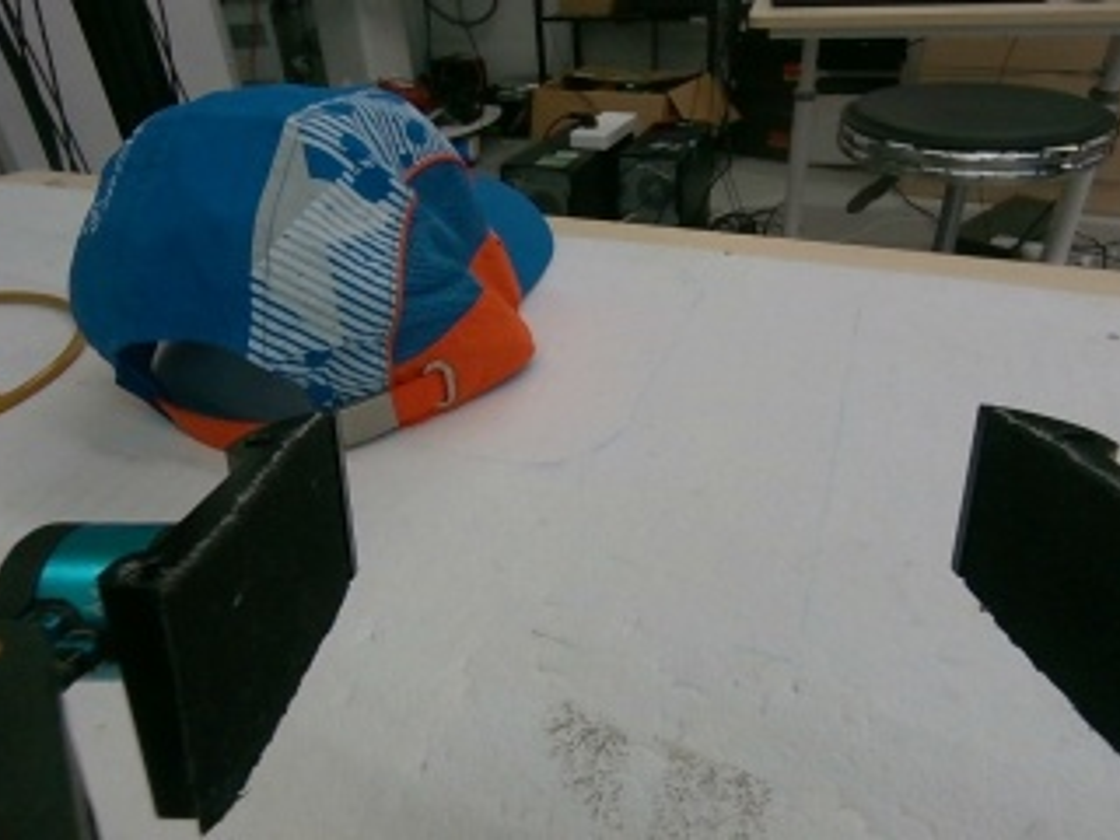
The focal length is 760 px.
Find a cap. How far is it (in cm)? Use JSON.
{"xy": [309, 267], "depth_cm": 23.5}
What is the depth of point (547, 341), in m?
0.330
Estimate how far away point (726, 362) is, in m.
0.308
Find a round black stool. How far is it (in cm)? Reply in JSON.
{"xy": [967, 131], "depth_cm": 86.2}
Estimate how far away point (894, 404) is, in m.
0.278
